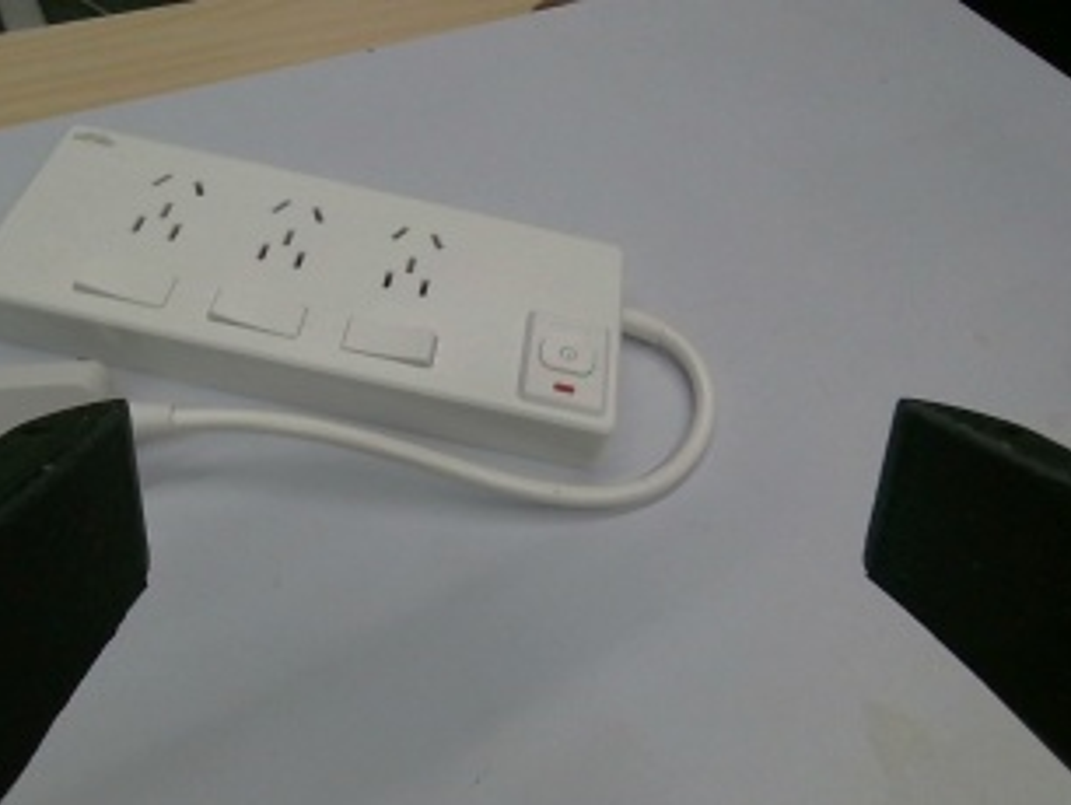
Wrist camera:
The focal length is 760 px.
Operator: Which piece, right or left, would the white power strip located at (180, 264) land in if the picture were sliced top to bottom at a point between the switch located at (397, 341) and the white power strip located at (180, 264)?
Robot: left
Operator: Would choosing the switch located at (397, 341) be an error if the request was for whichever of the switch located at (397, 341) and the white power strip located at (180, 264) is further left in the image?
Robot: yes
